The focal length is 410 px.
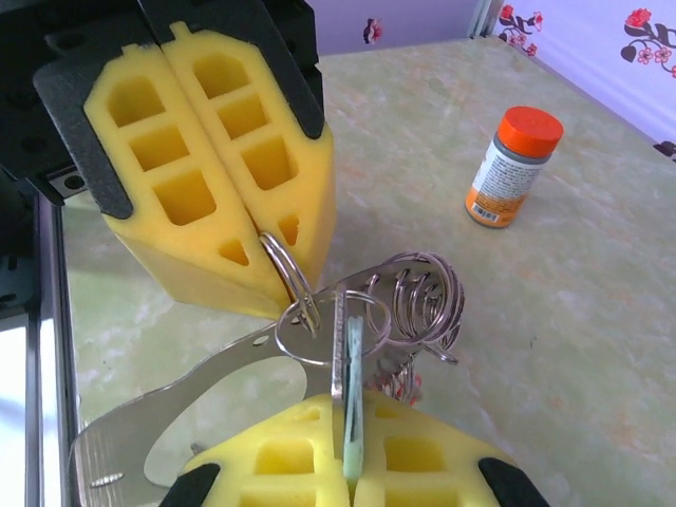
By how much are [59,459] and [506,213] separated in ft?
1.326

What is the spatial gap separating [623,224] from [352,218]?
11.79 inches

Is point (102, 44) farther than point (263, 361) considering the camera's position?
No

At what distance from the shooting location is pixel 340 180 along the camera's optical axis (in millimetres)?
443

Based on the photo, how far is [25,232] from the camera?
345mm

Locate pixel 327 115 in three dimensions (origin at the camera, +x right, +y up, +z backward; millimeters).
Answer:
(-16, 174, -517)

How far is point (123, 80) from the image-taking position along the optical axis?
0.087 m

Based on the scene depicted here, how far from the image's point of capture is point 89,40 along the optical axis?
93 millimetres

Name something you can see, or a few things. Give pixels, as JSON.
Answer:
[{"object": "keyring", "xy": [294, 283]}, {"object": "flat metal clip", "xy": [148, 423]}]

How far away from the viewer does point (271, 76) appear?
9.4cm

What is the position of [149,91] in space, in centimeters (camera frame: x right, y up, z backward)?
(-4.2, 3.6, -8.9)

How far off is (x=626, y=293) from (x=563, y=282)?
0.202ft

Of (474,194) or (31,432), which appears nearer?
(31,432)

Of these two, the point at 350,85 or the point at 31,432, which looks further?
the point at 350,85

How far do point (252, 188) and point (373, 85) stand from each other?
1.775ft

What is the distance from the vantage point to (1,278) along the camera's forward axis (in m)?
0.319

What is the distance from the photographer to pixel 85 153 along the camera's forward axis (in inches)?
3.26

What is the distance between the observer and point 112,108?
0.283ft
